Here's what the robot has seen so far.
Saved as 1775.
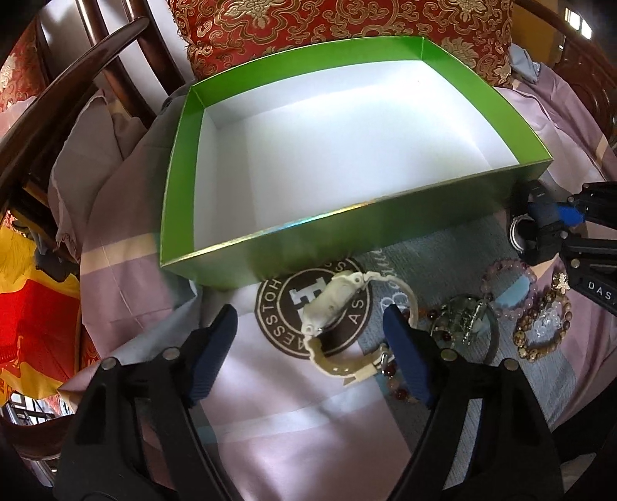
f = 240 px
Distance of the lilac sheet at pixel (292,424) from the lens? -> Looks like 12.3 cm.
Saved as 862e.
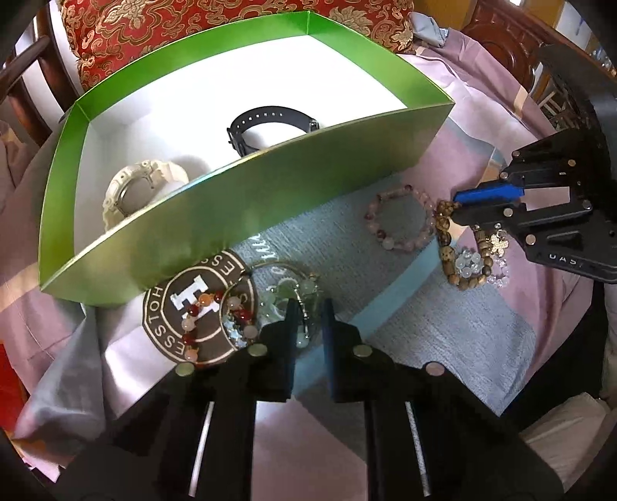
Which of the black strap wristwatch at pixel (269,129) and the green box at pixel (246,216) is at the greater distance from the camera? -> The black strap wristwatch, I'd say.
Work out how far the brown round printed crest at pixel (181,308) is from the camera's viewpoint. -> Somewhere near 12.9 cm.
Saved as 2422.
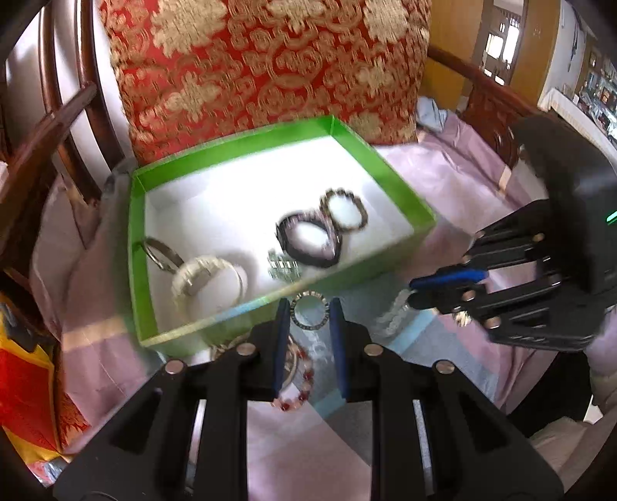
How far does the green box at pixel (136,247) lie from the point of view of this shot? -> Approximately 17.5 cm.
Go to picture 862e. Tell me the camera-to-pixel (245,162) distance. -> That's 8.5 cm.
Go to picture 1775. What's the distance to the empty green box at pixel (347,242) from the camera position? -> I'd say 13.8 cm.
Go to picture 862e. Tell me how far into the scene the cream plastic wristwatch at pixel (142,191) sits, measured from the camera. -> I'd say 13.7 cm.
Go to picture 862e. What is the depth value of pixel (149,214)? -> The depth is 7.8 cm.
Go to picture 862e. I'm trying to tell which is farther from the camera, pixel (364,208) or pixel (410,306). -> Probably pixel (364,208).
